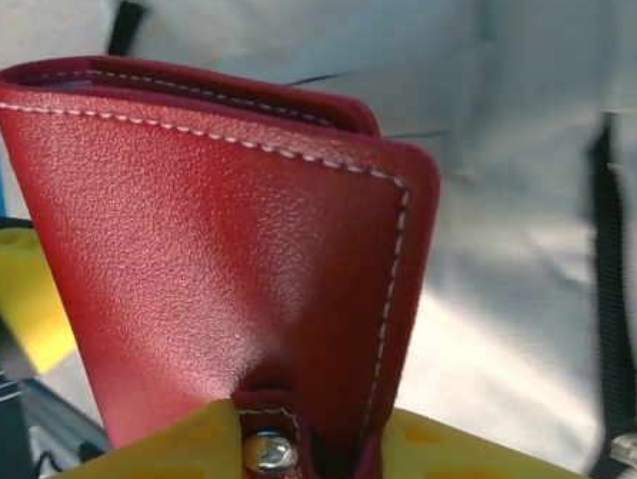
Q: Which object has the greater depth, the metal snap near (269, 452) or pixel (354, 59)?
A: pixel (354, 59)
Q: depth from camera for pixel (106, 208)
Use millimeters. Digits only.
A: 83
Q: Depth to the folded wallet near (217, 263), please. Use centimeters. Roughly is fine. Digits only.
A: 8
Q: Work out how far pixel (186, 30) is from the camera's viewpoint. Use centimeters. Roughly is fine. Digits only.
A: 22
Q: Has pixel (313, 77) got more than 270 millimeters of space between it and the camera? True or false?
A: False
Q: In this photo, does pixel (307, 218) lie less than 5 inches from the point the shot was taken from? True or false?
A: True
